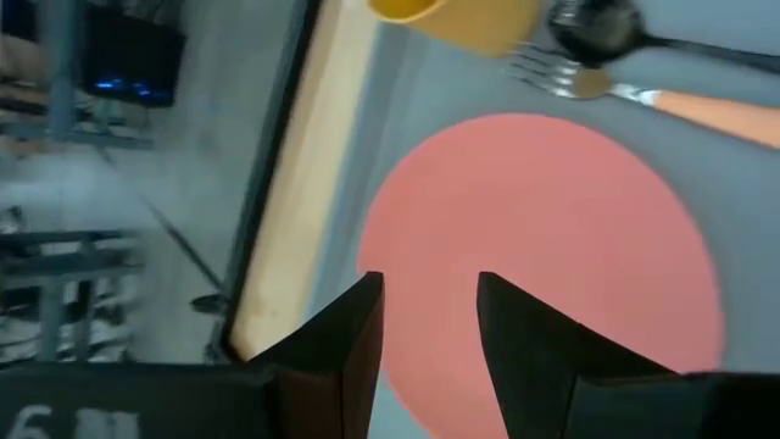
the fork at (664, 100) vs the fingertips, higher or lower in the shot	Higher
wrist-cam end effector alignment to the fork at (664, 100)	Right 14.2 cm, up 4.5 cm
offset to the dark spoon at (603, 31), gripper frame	Right 11.6 cm, up 8.4 cm, forward 16.5 cm
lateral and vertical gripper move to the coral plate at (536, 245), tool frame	Right 8.8 cm, down 5.2 cm
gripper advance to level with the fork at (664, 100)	13.5 cm
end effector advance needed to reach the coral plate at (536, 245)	15.4 cm
